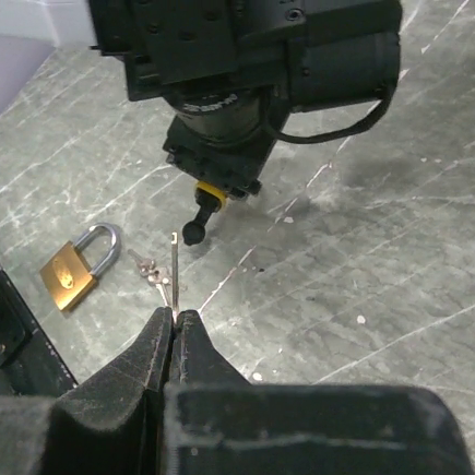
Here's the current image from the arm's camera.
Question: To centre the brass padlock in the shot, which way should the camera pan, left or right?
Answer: left

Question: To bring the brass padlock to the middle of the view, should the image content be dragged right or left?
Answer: right

